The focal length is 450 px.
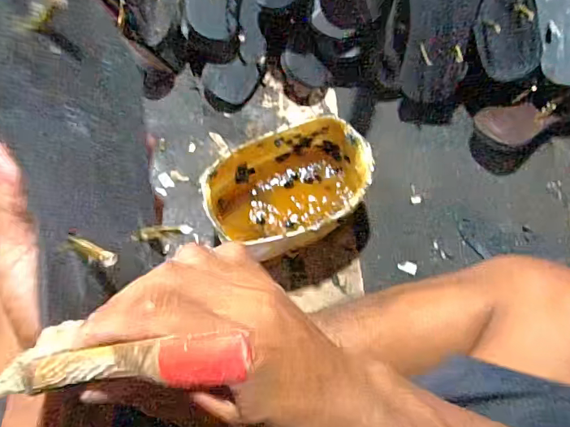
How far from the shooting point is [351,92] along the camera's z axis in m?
0.653

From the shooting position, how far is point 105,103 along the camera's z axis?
11.09 inches

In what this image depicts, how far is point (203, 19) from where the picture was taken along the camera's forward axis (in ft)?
1.927

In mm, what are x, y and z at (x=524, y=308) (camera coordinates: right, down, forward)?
(201, 78, 387)

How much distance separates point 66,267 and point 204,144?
428mm

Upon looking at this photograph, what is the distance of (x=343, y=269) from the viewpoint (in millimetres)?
604

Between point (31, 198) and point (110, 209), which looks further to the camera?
point (110, 209)

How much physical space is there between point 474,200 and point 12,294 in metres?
0.565

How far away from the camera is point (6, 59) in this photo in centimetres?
23.9

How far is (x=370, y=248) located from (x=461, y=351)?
0.227m

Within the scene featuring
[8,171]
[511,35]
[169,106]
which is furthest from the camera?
[169,106]

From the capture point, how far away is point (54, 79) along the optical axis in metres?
0.260

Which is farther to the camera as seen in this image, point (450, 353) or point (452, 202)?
point (452, 202)

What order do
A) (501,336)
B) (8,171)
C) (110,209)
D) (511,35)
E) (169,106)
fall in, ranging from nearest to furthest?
(8,171), (110,209), (501,336), (511,35), (169,106)

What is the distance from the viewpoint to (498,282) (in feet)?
1.333

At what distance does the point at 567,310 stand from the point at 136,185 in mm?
352

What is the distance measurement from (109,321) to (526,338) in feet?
1.110

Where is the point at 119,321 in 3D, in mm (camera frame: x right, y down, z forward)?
(-69, 45, 188)

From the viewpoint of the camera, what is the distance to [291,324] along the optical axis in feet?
0.717

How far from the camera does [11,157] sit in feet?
0.774

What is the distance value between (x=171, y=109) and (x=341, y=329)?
396mm

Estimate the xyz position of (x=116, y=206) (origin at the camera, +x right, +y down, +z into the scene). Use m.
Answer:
(-0.101, -0.005, 0.268)
